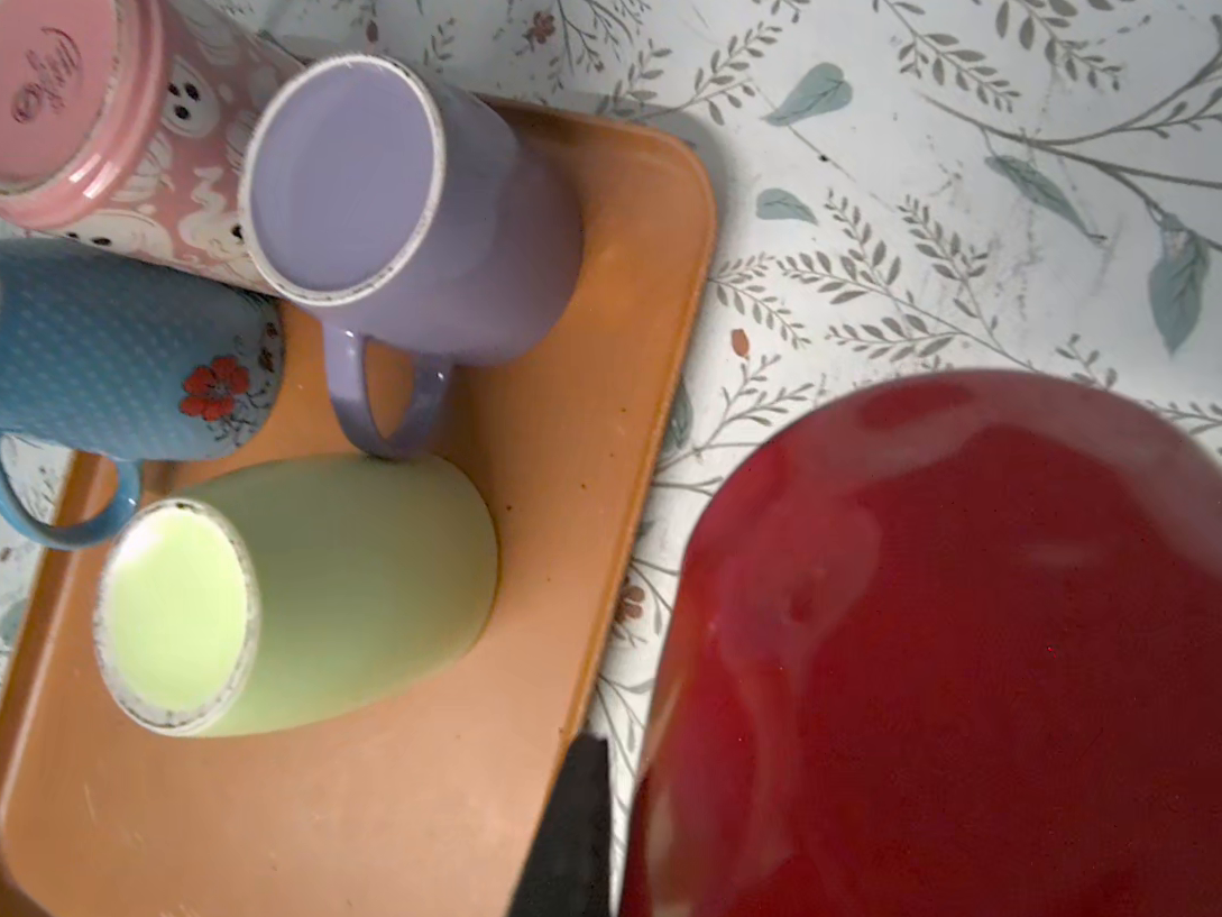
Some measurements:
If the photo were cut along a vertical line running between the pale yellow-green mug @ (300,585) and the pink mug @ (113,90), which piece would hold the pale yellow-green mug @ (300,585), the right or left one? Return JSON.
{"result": "right"}
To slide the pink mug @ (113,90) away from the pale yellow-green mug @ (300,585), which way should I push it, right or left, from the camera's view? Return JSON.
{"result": "left"}
